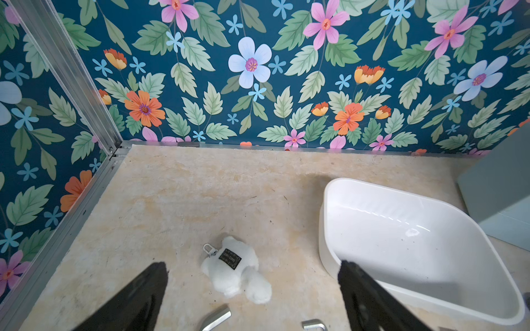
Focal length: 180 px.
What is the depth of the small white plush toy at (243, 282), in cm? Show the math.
Actual size: about 8.5 cm
Edge pixels: (220, 249), (258, 303)
Apparent size = sqrt((258 - 220)^2 + (303 - 249)^2) = 66 px
Depth = focal length * actual size / apparent size = 180 * 8.5 / 66 = 23.2 cm
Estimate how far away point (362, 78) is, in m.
0.393
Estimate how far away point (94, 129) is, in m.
0.428
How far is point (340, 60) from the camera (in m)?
0.370
